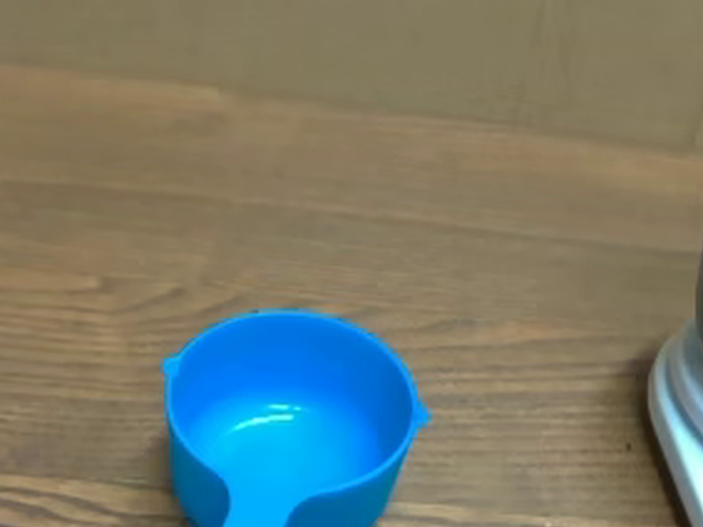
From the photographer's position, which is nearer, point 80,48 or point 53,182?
point 53,182

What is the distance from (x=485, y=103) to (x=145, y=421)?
395 mm

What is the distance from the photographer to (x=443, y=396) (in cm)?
36.1

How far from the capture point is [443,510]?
310mm

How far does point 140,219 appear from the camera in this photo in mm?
445

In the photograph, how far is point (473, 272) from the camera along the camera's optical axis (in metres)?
0.45

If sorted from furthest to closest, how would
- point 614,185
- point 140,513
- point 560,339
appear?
point 614,185 > point 560,339 > point 140,513

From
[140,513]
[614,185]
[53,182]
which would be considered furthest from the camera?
[614,185]

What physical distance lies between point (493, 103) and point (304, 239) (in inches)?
9.66

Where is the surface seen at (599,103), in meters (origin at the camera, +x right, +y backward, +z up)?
(0.195, -0.619, 0.126)

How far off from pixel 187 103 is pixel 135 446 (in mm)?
322

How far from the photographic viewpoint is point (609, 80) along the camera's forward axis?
60.9 cm

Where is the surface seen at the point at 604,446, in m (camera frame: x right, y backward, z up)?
(0.109, -0.348, -0.078)

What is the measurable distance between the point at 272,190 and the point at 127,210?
0.09 meters

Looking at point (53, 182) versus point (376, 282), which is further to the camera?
point (53, 182)

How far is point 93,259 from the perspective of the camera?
410mm

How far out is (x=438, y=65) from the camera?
23.79 inches

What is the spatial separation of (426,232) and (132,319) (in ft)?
0.59

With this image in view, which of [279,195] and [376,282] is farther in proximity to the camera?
[279,195]

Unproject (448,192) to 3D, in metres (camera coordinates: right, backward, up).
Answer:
(0.063, -0.520, 0.046)

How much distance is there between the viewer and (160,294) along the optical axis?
39.4cm

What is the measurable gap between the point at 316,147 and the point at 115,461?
11.36 inches

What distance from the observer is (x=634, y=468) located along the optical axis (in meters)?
0.34
